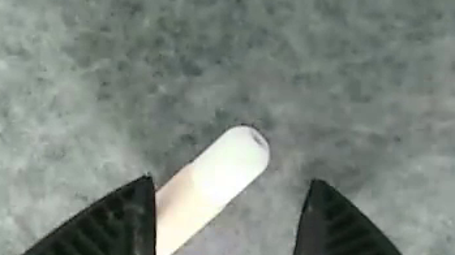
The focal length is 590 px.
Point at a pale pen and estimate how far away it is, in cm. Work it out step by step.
Pixel: (202, 187)
Edges: (169, 181), (207, 224)
Apparent size = √((207 − 169)² + (224 − 181)²) = 57 px
Real size ≈ 1.2 cm
Depth = focal length × real size / apparent size = 590 × 1.2 / 57 = 12.4 cm
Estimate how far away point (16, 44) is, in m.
0.132
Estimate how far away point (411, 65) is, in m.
0.114
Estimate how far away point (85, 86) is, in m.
0.131
